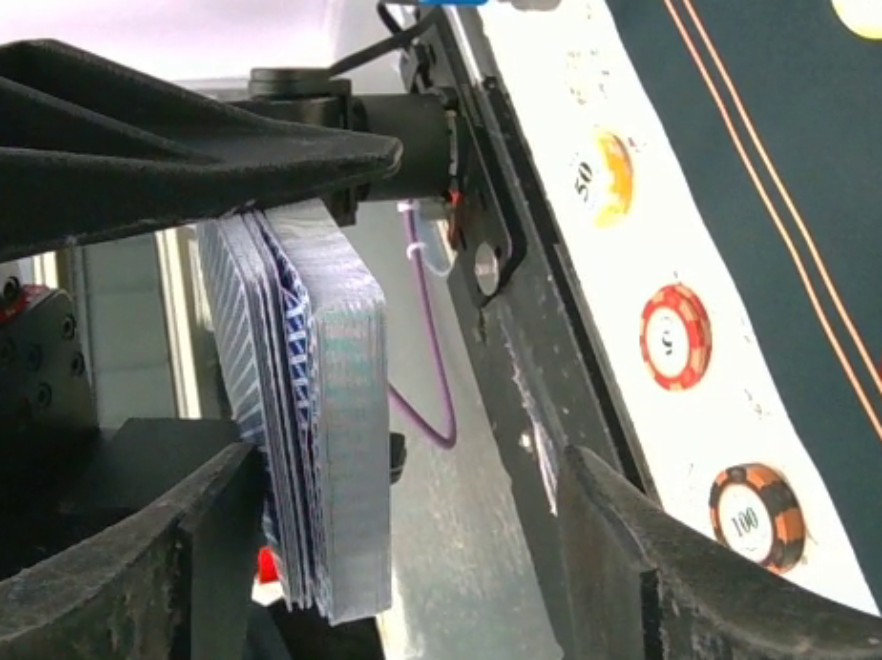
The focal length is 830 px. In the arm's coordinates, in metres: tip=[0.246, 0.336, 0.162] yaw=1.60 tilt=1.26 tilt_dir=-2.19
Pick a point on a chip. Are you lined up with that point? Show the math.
Chip: at (758, 523)
Going straight down, the gripper lands at: (417, 460)
Offset right in the picture: about -0.069 m (measured parallel to the ground, though from here the point appears right of the landing spot)
Offset up in the picture: about -0.073 m
Picture right, in the arm's axes = (cos(yaw), sin(yaw)) = (cos(1.60), sin(1.60)) = (-0.029, 1.000)
Picture up, in the arm's axes = (-sin(yaw), cos(yaw)) = (-1.000, -0.029)
Move = offset right * picture right + offset up * picture up = -0.069 * (-0.029, 1.000) + (-0.073) * (-1.000, -0.029) = (0.075, -0.067) m
Goal = tip + move = (0.246, 0.336) + (0.075, -0.067) = (0.321, 0.269) m
Length of the move = sqrt(0.075^2 + (-0.067)^2) = 0.101 m
Lined up (within 0.02 m)? 0.101 >= 0.02, so no
